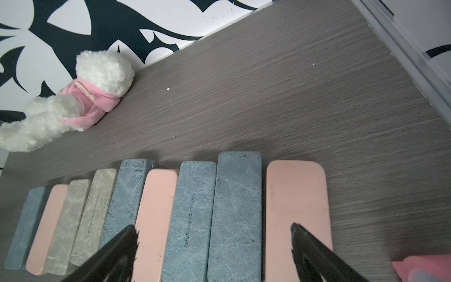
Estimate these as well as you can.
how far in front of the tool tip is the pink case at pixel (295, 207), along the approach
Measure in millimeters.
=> about 72 millimeters
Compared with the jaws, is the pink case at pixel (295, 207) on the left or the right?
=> right
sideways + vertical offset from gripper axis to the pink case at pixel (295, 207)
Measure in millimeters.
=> right 90 millimeters; down 60 millimeters
